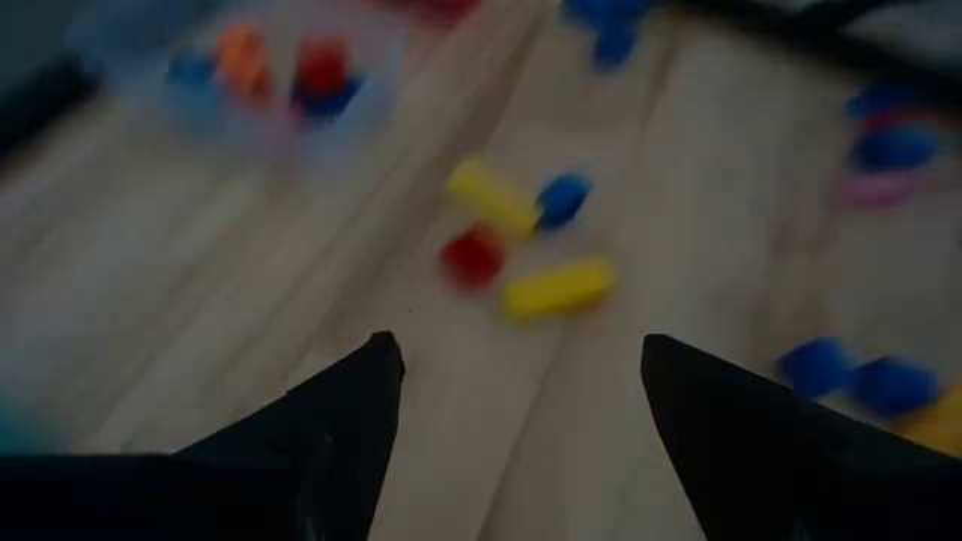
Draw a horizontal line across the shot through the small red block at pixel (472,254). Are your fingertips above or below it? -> In the shot, the fingertips are below the small red block at pixel (472,254).
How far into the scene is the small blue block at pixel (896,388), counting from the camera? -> Looking through the camera, the small blue block at pixel (896,388) is about 31.1 centimeters away.
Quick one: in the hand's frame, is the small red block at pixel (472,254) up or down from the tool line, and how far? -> The up/down offset of the small red block at pixel (472,254) from the tool axis, in the tool frame, is 4.1 centimeters down.
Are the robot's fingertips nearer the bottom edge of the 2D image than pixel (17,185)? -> Yes.
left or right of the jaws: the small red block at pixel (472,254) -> In the photo, the small red block at pixel (472,254) is found to the left of the gripper.
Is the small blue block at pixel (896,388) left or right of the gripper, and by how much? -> The left/right displacement of the small blue block at pixel (896,388) relative to the tool tip is 25.6 centimeters to the right.
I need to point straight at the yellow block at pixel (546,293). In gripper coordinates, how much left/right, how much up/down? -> Aligning the claw with the yellow block at pixel (546,293) in the gripper's own frame takes 3.0 centimeters to the right and 6.6 centimeters down.
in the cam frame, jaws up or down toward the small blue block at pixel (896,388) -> To aim directly at the small blue block at pixel (896,388), the end effector must shift, in its own camera frame, down.
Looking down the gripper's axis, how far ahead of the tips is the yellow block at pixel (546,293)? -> The fingertips would draw even with the yellow block at pixel (546,293) after a forward move of 20.1 centimeters.
